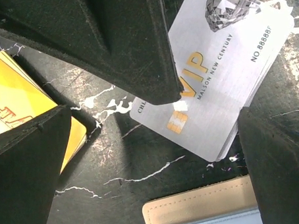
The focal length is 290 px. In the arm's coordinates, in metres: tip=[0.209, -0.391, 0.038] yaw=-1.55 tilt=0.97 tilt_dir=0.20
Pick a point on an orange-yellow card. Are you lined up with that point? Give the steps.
Orange-yellow card: at (2, 100)
Going straight down, the gripper lands at: (162, 112)
Gap right in the image ≈ -0.104 m
Gap up in the image ≈ 0.006 m
Image right, in the arm's axes = (cos(yaw), sin(yaw)) = (cos(-1.55), sin(-1.55)) = (0.021, -1.000)
Image up, in the arm's axes = (-sin(yaw), cos(yaw)) = (1.000, 0.021)
Move = gap right * image right + gap up * image up = -0.104 * (0.021, -1.000) + 0.006 * (1.000, 0.021) = (0.004, 0.104) m
New position = tip + move = (0.209, -0.391) + (0.004, 0.104) = (0.213, -0.287) m
Length of the move = sqrt(0.004^2 + 0.104^2) = 0.104 m
Lined up (within 0.02 m)? 0.104 >= 0.02, so no
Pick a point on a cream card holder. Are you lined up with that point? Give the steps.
Cream card holder: at (199, 206)
Going straight down, the gripper lands at: (162, 112)
Gap right in the image ≈ 0.023 m
Gap up in the image ≈ -0.050 m
Image right, in the arm's axes = (cos(yaw), sin(yaw)) = (cos(-1.55), sin(-1.55)) = (0.021, -1.000)
Image up, in the arm's axes = (-sin(yaw), cos(yaw)) = (1.000, 0.021)
Move = gap right * image right + gap up * image up = 0.023 * (0.021, -1.000) + (-0.050) * (1.000, 0.021) = (-0.050, -0.024) m
New position = tip + move = (0.209, -0.391) + (-0.050, -0.024) = (0.159, -0.415) m
Length of the move = sqrt((-0.050)^2 + (-0.024)^2) = 0.055 m
Lined up (within 0.02 m)? 0.055 >= 0.02, so no
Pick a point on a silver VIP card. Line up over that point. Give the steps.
Silver VIP card: at (229, 60)
Going straight down, the gripper lands at: (162, 112)
Gap right in the image ≈ 0.040 m
Gap up in the image ≈ 0.028 m
Image right, in the arm's axes = (cos(yaw), sin(yaw)) = (cos(-1.55), sin(-1.55)) = (0.021, -1.000)
Image up, in the arm's axes = (-sin(yaw), cos(yaw)) = (1.000, 0.021)
Move = gap right * image right + gap up * image up = 0.040 * (0.021, -1.000) + 0.028 * (1.000, 0.021) = (0.029, -0.039) m
New position = tip + move = (0.209, -0.391) + (0.029, -0.039) = (0.238, -0.430) m
Length of the move = sqrt(0.029^2 + (-0.039)^2) = 0.049 m
Lined up to begin with (within 0.02 m)? 0.049 >= 0.02, so no
